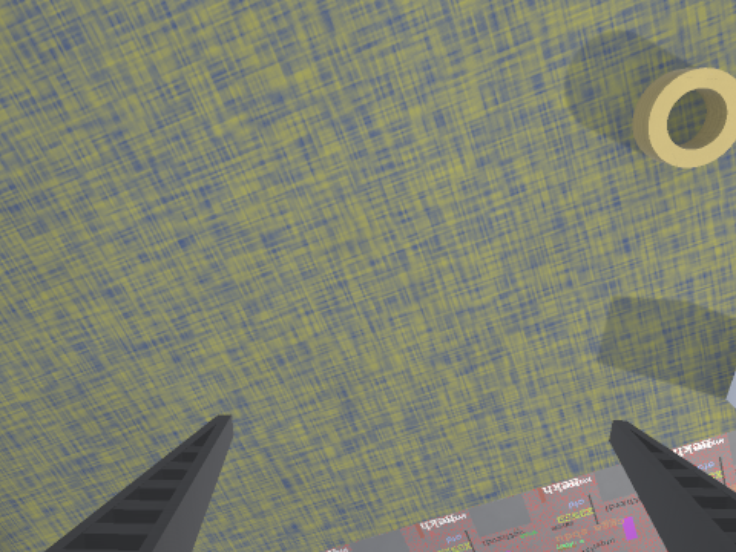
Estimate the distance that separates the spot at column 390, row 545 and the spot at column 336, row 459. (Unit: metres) 1.173 metres
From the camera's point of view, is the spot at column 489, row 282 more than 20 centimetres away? yes
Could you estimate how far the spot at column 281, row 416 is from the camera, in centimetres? 37.2 centimetres
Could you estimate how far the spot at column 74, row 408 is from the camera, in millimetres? 372 millimetres
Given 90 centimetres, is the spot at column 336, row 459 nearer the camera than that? yes
